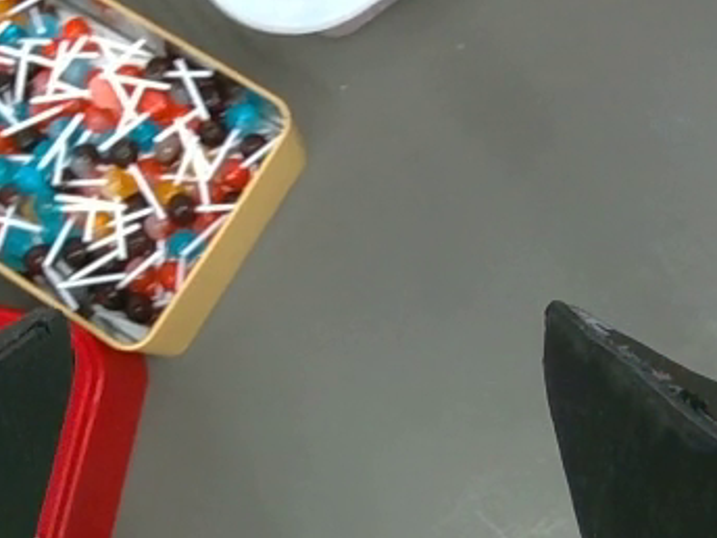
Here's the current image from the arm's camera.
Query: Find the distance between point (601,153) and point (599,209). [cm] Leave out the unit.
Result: 2.5
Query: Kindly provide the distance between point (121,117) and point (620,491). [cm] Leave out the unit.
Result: 29.5
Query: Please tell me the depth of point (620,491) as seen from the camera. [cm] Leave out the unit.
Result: 11.6
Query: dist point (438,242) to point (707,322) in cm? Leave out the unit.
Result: 11.2
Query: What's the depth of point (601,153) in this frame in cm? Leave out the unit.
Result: 35.4
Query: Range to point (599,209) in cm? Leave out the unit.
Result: 35.0
